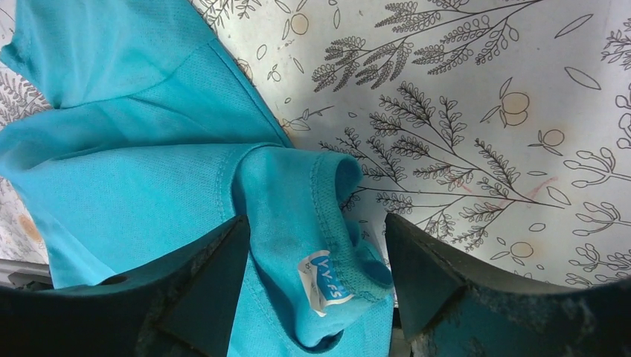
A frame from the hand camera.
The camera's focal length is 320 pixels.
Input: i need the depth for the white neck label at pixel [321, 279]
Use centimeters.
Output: Roughly 13.3 cm from the viewpoint.
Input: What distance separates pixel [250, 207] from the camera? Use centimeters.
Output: Roughly 17.7 cm from the viewpoint.
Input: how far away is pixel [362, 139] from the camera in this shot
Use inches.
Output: The camera is 6.3 in from pixel [362, 139].
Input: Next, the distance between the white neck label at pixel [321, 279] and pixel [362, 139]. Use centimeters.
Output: 7.0 cm
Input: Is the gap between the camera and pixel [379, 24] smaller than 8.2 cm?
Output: No
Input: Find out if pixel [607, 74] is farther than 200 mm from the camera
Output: No
